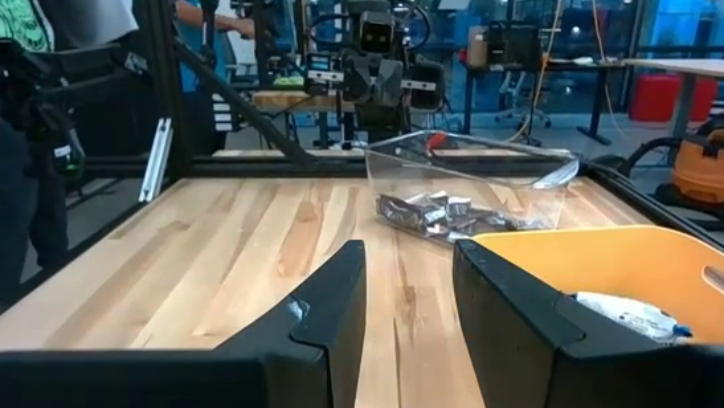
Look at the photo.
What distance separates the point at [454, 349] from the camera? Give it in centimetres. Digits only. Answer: 35.5
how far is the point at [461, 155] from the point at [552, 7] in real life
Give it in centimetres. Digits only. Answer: 407.5
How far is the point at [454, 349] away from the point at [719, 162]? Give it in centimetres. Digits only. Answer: 288.0
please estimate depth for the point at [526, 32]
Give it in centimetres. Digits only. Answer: 366.2
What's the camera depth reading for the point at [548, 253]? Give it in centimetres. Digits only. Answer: 37.2
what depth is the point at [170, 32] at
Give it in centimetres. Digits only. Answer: 68.7
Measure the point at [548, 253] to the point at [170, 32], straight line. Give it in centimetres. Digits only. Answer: 64.6
